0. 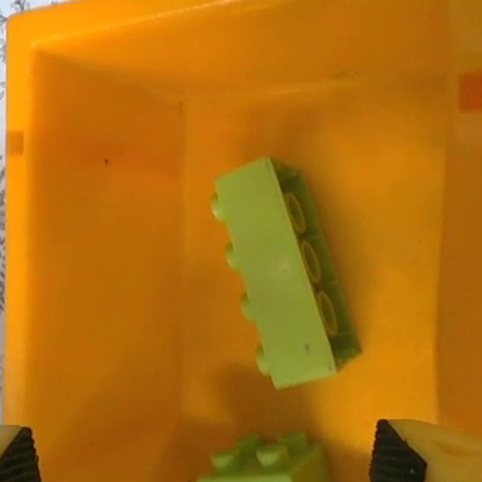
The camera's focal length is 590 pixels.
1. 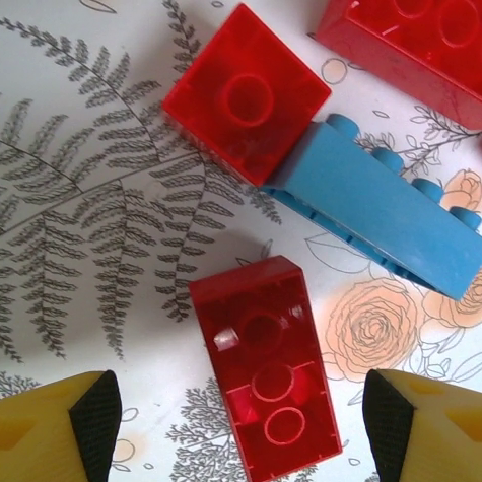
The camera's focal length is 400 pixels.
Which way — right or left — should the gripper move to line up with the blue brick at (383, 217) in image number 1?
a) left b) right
b)
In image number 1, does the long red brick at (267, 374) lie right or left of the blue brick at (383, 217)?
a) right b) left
b)
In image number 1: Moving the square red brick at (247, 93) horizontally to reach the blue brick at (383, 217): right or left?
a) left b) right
b)
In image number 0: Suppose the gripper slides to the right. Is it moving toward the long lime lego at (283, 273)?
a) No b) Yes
b)
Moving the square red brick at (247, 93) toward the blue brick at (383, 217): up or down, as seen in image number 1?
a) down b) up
a)
